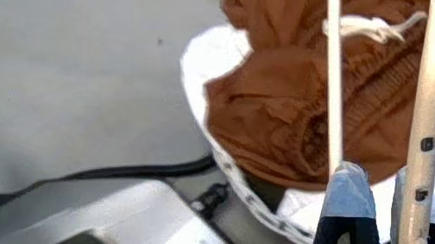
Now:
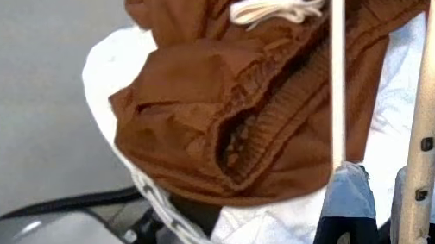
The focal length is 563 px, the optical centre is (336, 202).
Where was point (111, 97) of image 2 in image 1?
[206, 85]
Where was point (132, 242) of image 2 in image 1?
[199, 211]
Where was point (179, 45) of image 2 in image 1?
[275, 48]
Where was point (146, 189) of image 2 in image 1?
[226, 166]
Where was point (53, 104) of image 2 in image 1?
[120, 80]
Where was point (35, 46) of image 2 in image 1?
[108, 25]
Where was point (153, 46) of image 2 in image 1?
[247, 45]
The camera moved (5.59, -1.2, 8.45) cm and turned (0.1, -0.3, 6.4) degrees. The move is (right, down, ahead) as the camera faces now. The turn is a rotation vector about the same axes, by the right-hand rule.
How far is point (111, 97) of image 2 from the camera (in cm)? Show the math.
Same point in image 1: (206, 85)
Lens distortion: small
With the camera's turn undone = (206, 85) rotated by (-0.1, 0.3, -6.4) degrees = (197, 101)
Disparity in x = 197 - 111 = 86 px
Pixels from centre = 197 - 336 = -139 px
Depth = (focal length · move right - pixels from centre · move ahead) / disparity = (563 · 5.59 - (-139) · 8.45) / 86 = (3147.17 - (-1174.55)) / 86 = 4321.72 / 86 = 50.3 cm
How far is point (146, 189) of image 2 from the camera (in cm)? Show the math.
Same point in image 1: (226, 166)
Lens distortion: small
With the camera's turn undone = (226, 166) rotated by (-0.1, 0.3, -6.4) degrees = (226, 179)
Disparity in x = 226 - 146 = 80 px
Pixels from centre = 226 - 336 = -110 px
Depth = (focal length · move right - pixels from centre · move ahead) / disparity = (563 · 5.59 - (-110) · 8.45) / 80 = (3147.17 - (-929.5)) / 80 = 4076.67 / 80 = 51.0 cm
